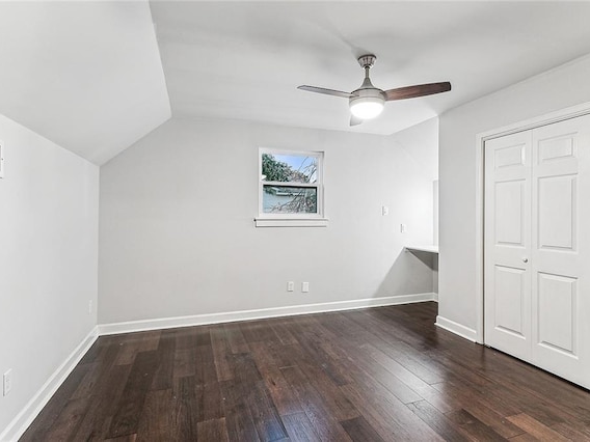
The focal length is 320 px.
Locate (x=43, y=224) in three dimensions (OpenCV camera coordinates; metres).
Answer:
(-1.74, 0.02, 2.25)

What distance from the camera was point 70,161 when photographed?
272 cm

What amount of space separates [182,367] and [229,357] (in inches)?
16.0

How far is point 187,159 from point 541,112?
138 inches

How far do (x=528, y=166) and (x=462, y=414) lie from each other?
6.83 feet

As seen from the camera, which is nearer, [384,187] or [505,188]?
[505,188]

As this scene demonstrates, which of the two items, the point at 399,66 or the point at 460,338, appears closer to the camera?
the point at 399,66

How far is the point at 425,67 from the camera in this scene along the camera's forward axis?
2499 mm

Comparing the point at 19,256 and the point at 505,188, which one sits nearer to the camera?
the point at 19,256

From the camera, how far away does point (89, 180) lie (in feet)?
10.6

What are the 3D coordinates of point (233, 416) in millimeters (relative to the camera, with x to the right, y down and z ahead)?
(-395, 1256, 2065)

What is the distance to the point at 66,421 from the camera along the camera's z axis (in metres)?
2.03

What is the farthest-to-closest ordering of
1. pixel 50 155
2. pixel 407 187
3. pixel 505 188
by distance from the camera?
1. pixel 407 187
2. pixel 505 188
3. pixel 50 155

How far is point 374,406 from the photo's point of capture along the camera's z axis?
2.14 metres

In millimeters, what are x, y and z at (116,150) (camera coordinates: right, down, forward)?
(-1881, -742, 3429)

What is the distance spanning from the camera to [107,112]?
99.1 inches

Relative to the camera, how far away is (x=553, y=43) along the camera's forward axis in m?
2.13

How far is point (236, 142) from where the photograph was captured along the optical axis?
3.94 m

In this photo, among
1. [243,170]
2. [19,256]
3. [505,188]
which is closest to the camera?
[19,256]

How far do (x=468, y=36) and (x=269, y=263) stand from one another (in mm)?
3032

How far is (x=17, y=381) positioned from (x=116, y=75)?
197 cm

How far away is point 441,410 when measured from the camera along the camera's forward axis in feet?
6.84

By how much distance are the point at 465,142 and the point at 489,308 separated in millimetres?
1700
